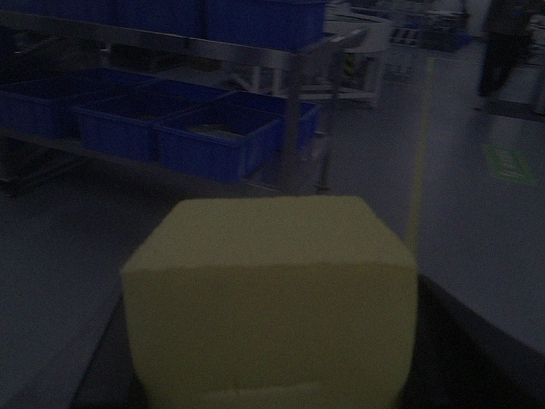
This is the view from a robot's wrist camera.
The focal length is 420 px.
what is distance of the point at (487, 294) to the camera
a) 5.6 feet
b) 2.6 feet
a
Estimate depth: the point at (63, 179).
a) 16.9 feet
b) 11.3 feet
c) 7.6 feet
c
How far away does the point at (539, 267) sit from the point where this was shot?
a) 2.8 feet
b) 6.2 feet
b
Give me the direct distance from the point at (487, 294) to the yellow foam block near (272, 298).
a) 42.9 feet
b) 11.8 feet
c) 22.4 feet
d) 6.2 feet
d
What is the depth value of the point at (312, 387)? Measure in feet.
0.3 feet
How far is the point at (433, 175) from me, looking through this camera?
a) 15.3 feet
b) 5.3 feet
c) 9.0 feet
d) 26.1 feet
c
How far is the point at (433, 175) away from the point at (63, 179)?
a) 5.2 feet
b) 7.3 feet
b
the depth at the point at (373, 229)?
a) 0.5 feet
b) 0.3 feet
b
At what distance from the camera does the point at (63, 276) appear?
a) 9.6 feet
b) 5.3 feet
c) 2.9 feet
b
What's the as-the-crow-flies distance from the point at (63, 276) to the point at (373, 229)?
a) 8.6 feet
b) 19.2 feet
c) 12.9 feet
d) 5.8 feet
d
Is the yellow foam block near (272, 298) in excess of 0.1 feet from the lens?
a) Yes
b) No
a
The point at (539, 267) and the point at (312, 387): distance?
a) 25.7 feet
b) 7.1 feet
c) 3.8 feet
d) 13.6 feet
b
